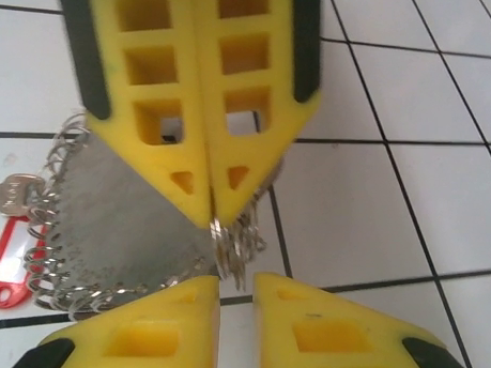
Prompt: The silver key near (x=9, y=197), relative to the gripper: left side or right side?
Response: left

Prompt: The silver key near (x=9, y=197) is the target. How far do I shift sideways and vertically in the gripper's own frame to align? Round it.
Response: left 11 cm, down 5 cm

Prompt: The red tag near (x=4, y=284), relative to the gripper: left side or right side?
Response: left

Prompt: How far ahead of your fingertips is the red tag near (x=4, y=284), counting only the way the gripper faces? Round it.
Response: 8 cm

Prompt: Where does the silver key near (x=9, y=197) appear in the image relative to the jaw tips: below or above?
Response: above

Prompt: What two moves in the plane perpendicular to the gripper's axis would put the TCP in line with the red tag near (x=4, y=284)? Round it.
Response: left 11 cm, down 7 cm

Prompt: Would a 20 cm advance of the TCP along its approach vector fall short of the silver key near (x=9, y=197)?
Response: no

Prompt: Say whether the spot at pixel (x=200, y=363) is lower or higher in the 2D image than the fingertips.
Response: lower

